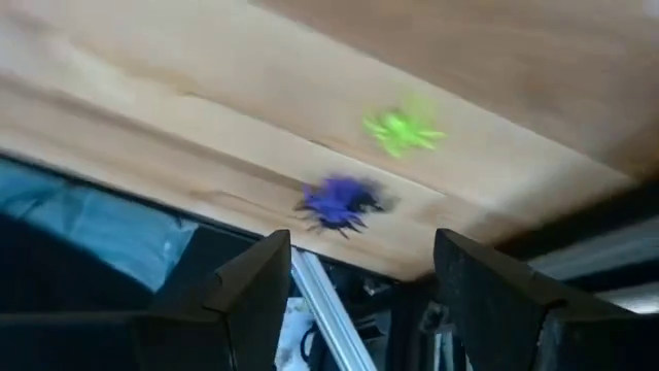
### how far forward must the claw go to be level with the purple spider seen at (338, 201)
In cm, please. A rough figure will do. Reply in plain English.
Around 7 cm forward.

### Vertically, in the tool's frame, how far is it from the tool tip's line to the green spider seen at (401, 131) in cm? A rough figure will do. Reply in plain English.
Go 3 cm up.

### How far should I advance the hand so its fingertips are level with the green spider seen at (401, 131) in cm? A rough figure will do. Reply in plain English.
The green spider seen at (401, 131): 3 cm.

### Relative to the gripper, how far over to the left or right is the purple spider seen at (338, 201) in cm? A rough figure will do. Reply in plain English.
Around 1 cm to the left.

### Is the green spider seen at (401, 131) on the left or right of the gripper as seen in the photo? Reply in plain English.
I'm going with right.

